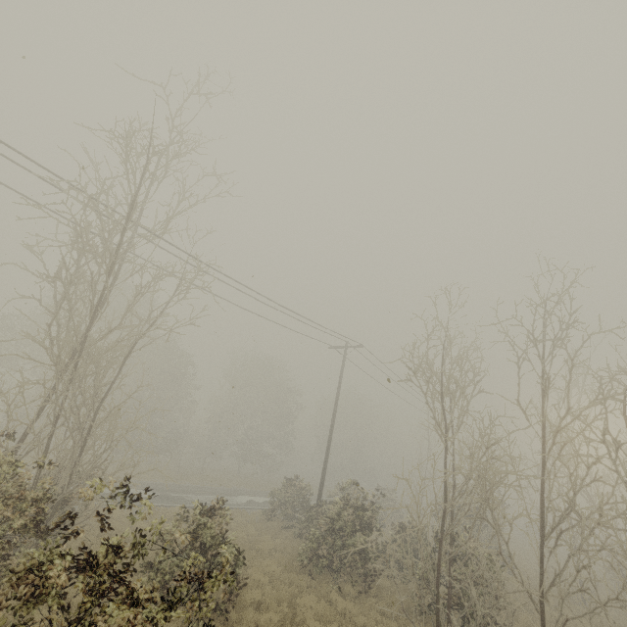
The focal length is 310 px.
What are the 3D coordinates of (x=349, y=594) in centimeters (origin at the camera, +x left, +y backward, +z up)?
(-135, -1184, -1060)

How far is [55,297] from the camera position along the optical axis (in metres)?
10.6

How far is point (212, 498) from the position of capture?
2350 centimetres

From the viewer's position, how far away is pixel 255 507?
78.4 ft

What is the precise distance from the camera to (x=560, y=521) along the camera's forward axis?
783 centimetres

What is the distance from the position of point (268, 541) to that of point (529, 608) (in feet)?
41.2

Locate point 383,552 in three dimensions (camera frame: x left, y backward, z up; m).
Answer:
(-3.40, -15.21, -11.57)

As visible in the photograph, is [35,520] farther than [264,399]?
No

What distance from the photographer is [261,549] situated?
15.0m

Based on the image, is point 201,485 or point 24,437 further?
point 201,485

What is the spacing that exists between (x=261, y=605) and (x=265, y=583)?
1.62 meters

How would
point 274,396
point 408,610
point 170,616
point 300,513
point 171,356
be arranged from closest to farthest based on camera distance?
1. point 170,616
2. point 408,610
3. point 300,513
4. point 171,356
5. point 274,396

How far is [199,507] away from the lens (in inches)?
373

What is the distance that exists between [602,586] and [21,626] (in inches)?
1346

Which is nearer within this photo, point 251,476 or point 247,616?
point 247,616

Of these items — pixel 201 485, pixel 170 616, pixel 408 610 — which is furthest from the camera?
pixel 201 485

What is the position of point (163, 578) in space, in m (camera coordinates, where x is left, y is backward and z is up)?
(3.94, -8.22, -6.95)

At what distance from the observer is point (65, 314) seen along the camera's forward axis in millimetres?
13383
